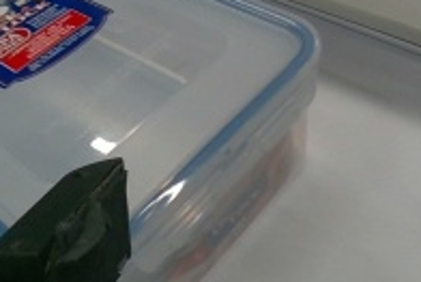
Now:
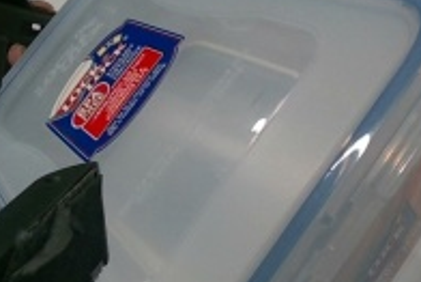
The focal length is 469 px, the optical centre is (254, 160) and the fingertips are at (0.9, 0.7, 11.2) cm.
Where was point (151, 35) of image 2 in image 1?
[77, 2]
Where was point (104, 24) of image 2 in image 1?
out of view
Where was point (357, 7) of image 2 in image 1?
[260, 26]
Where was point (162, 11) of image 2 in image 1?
out of view
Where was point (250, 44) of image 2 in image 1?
[172, 29]
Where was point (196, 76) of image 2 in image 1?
[124, 42]
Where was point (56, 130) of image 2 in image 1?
out of view
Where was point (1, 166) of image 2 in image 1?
out of view
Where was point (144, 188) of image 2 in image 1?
[68, 116]
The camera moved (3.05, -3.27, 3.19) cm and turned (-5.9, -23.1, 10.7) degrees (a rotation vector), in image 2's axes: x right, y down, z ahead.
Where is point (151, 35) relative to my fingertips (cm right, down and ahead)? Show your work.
Match in image 1: (77, 2)
Lens distortion: small
Without the rotation = (77, 2) rotated by (5.9, 23.1, -10.7) degrees = (241, -22)
Disparity in x = 241 - 151 = 90 px
Pixels from centre = 241 - 254 = -13 px
Depth = (focal length · move right - pixels from centre · move ahead) / disparity = (469 · 3.05 - (-13) · 3.19) / 90 = (1430.45 - (-41.47)) / 90 = 1471.92 / 90 = 16.4 cm
Right of the camera = (x - centre x) · depth / focal length = (151 - 254) · 16.4 / 469 = -3.6 cm
Down from the camera = (y - centre y) · depth / focal length = (35 - 160) · 16.4 / 469 = -4.4 cm
Offset = (right, down, depth) - fingertips = (-3.6, -4.4, 16.4) - (0.9, 0.7, 11.2) = (-4.5, -5.1, 5.2) cm
Would the fingertips close on that exact spot? no
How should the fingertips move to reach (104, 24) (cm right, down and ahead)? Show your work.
Match in image 1: out of view, so can't triangulate
Estimated depth ≈ 19.1 cm
Right of the camera = (x - centre x) · depth / focal length = (104 - 254) · 19.1 / 469 = -6.1 cm
Down from the camera = (y - centre y) · depth / focal length = (24 - 160) · 19.1 / 469 = -5.5 cm
Offset = (right, down, depth) - fingertips = (-6.1, -5.5, 19.1) - (0.9, 0.7, 11.2) = (-7.0, -6.2, 7.9) cm
Would the fingertips close on that exact spot? no
